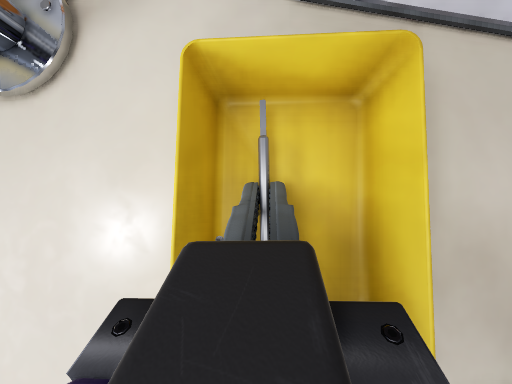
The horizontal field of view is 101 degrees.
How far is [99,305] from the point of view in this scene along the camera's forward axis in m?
0.215

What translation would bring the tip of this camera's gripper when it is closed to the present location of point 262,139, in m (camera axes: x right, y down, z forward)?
(-0.002, -0.041, -0.001)

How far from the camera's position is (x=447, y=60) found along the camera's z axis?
205 millimetres

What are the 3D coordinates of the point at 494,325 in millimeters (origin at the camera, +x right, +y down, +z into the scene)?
(207, 116, 185)

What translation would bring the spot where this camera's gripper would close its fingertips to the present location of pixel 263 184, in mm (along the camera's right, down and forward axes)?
(-1, -5, -4)

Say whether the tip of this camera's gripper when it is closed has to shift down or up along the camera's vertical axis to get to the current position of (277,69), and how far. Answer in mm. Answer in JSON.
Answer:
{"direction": "up", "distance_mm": 102}

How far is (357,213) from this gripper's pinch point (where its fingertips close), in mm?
95

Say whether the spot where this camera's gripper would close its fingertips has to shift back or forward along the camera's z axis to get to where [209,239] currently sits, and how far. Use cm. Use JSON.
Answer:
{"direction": "forward", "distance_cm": 2.7}

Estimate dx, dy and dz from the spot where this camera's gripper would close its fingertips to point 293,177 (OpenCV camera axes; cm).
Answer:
(2.9, -1.4, 3.7)

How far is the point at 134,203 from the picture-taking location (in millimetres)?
220

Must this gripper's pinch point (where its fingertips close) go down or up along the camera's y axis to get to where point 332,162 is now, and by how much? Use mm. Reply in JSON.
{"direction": "up", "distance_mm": 28}

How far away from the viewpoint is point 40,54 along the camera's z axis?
0.228 m

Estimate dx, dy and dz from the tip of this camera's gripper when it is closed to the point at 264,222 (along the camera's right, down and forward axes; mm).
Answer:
(0, 24, -6)

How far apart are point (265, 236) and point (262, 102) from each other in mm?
107

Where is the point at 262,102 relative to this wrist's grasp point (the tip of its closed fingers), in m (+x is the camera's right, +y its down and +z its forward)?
(-0.002, -0.072, 0.004)

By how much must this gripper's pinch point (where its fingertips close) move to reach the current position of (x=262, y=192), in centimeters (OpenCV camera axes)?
(-0.2, 0.1, -0.4)

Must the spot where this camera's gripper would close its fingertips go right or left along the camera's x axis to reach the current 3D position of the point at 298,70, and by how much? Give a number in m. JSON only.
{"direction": "right", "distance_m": 0.029}

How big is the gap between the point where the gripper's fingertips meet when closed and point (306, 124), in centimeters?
8.8
